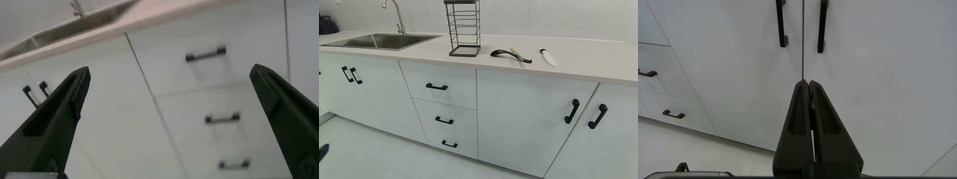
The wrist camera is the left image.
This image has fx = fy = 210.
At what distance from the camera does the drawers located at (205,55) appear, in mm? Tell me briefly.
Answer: The drawers located at (205,55) appears at a camera distance of 536 millimeters.
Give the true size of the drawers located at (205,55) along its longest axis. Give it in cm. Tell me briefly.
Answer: The physical length of the drawers located at (205,55) comes to roughly 36.1 centimeters.
